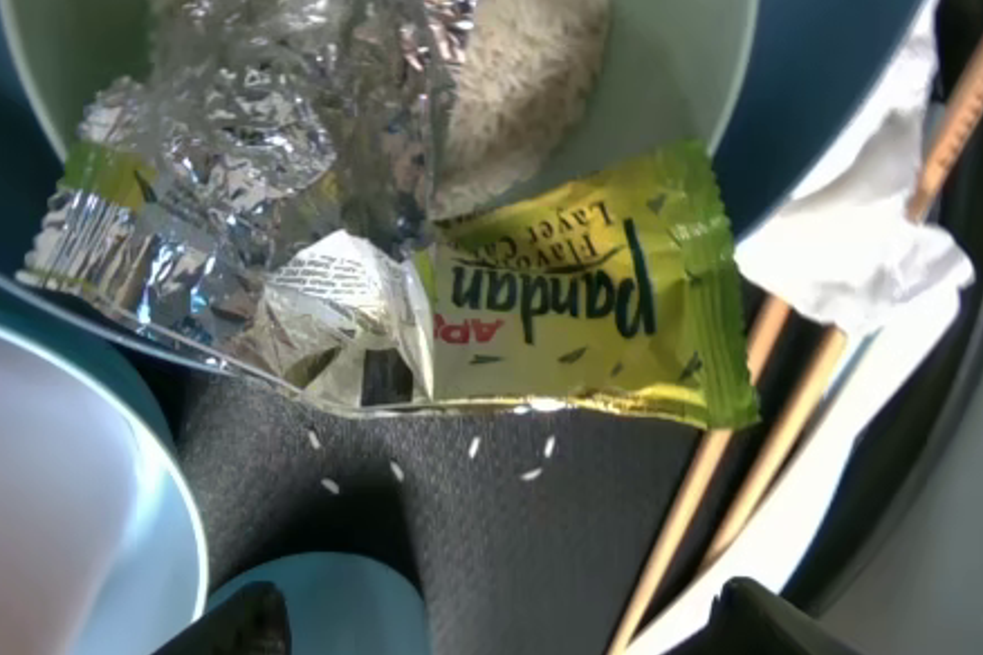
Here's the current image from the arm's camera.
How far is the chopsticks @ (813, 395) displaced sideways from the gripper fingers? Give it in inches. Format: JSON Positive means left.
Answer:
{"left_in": -3.8}
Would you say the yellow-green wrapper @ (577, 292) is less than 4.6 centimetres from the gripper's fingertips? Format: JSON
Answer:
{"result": false}
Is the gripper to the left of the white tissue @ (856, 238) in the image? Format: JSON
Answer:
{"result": true}
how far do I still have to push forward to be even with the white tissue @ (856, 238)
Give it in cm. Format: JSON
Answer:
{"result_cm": 10.5}
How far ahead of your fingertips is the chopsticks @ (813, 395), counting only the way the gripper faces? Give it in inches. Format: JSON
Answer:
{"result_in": 5.1}
